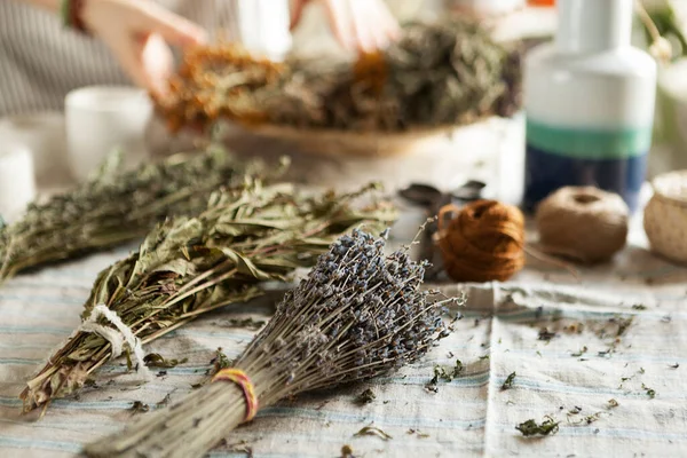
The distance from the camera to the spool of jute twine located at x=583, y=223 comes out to 941 millimetres.
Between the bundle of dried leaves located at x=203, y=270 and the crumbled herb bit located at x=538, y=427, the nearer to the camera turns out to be the crumbled herb bit.
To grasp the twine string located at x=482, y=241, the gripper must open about 62 millimetres.
